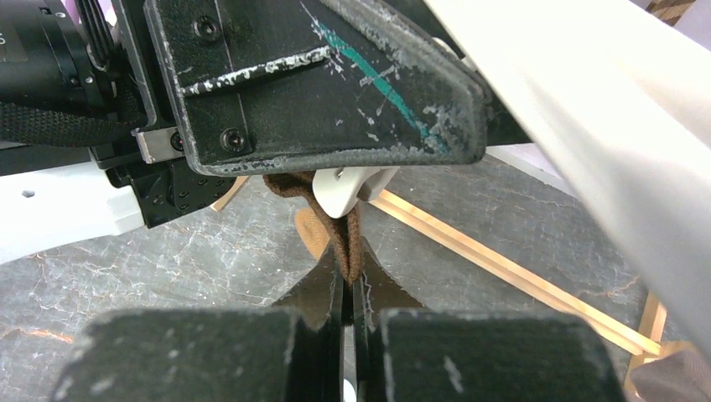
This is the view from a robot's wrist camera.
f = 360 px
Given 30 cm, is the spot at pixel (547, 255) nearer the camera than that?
No.
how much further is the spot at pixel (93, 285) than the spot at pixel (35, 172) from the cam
Around 29.4 cm.
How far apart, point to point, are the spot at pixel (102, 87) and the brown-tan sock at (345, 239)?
Around 12.7 cm.
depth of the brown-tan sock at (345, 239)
Around 11.7 cm.
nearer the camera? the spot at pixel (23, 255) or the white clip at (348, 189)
The white clip at (348, 189).
